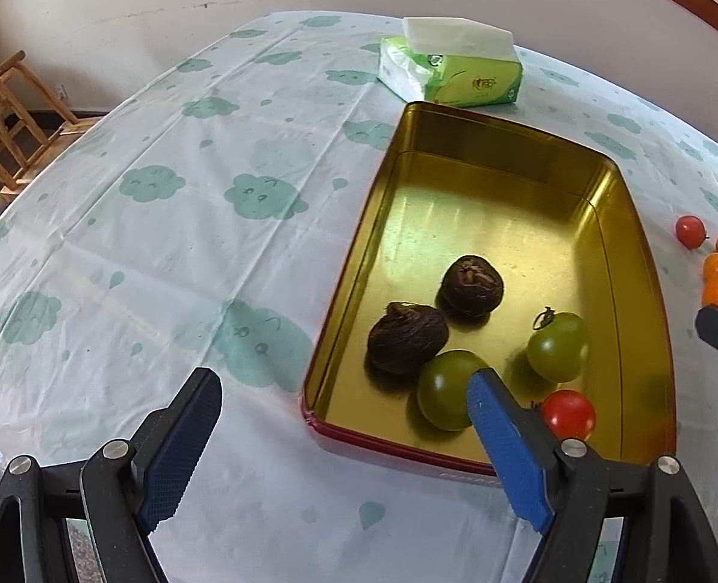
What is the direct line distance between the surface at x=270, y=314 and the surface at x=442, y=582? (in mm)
Approx. 168 millimeters
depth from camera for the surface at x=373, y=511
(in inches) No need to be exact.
Approx. 6 inches
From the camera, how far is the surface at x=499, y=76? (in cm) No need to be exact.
Approx. 31 centimeters
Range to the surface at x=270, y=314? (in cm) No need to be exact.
Approx. 20 centimeters
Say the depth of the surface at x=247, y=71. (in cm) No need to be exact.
Approx. 38 centimeters
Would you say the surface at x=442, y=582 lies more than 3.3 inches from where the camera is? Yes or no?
Yes
